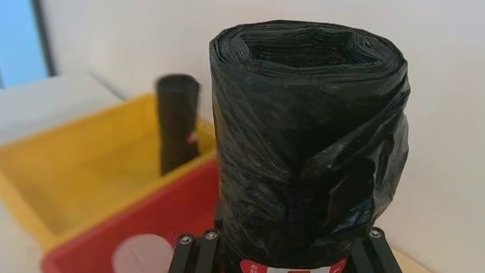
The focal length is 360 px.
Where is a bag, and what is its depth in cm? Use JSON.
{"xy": [311, 96], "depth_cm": 7.7}
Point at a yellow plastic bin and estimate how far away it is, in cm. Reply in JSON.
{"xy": [63, 178], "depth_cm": 46.6}
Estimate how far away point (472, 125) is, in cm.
27.3
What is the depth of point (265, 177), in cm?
9.3
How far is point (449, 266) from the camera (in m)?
0.33
